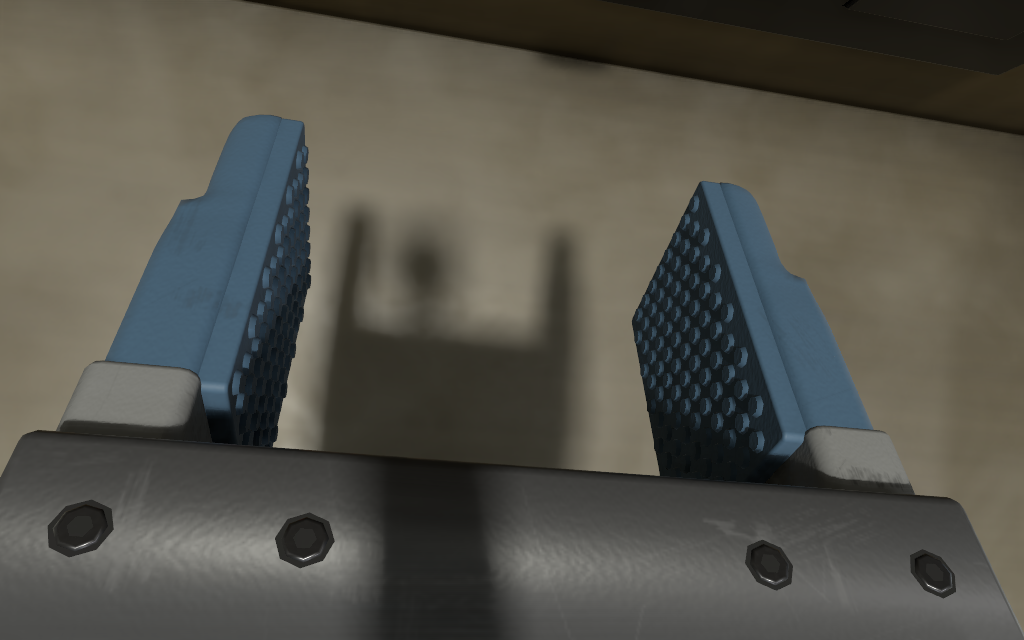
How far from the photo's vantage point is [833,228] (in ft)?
1.023

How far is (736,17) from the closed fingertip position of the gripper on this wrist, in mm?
156

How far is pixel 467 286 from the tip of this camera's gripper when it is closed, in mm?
153

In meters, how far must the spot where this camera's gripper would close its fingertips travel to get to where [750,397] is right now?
0.056

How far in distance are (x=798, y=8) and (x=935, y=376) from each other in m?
0.183

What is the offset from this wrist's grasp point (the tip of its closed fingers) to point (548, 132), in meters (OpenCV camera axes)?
(0.019, -0.061, 0.161)

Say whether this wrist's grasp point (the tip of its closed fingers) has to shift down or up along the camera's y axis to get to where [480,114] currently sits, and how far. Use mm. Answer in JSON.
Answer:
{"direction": "up", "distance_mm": 67}

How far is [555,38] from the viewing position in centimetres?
28.2

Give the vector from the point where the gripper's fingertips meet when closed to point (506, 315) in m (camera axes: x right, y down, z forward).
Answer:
(0.001, 0.014, 0.154)

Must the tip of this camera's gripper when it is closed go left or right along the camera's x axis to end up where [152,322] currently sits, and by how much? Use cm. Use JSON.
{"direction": "left", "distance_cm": 3.7}

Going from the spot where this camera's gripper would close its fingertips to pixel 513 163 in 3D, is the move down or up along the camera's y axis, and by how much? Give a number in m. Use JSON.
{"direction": "up", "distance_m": 0.048}

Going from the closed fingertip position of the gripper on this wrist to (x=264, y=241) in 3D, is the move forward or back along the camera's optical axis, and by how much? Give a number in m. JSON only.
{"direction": "back", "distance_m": 0.038}

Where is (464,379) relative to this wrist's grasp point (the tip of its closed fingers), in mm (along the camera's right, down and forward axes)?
(-15, 39, 150)

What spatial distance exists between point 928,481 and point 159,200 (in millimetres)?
341

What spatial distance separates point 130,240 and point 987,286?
0.365 metres

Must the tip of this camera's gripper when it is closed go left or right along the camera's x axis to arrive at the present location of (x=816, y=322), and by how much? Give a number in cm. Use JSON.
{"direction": "right", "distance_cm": 4.8}

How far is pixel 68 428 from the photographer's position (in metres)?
0.068

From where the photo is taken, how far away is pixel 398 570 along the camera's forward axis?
6.0cm

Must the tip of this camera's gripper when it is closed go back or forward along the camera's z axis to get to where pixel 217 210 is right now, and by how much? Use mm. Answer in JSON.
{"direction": "back", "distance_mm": 37}

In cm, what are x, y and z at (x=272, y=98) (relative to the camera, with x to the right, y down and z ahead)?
(-9.2, -8.5, 27.2)
